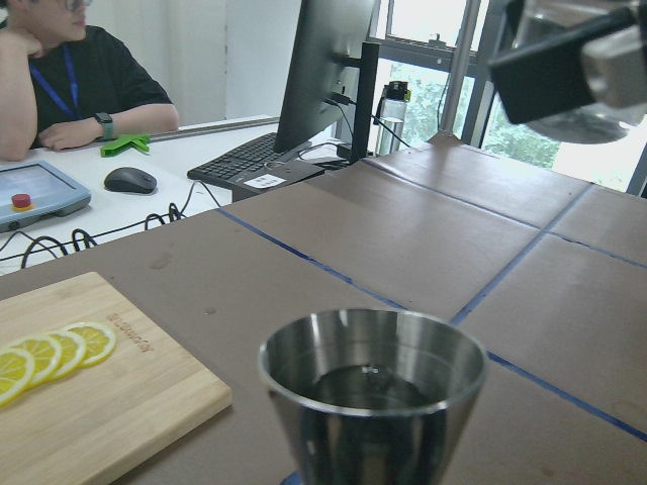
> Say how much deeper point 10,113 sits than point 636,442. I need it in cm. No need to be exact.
approx. 61 cm
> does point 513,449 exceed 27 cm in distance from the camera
yes
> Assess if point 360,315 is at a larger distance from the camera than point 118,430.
no
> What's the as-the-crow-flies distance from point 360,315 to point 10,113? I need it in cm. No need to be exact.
approx. 114 cm
